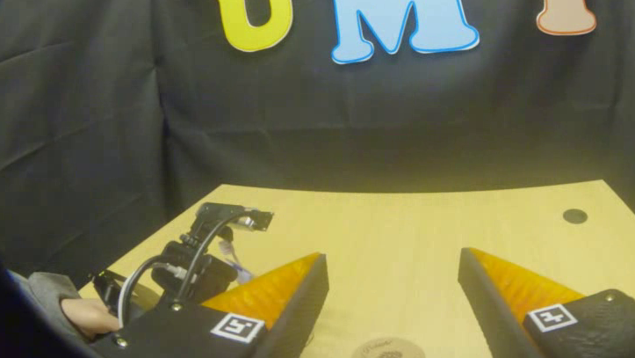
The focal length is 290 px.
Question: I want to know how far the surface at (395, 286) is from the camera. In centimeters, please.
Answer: 41.0 cm

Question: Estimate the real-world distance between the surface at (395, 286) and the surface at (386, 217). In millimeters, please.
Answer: 209 mm

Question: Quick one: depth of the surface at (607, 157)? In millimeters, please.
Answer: 398 mm

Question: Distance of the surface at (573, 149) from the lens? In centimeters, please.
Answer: 44.2 cm

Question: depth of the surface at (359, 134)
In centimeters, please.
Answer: 69.6 cm

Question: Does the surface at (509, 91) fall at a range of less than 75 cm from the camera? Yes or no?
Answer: yes

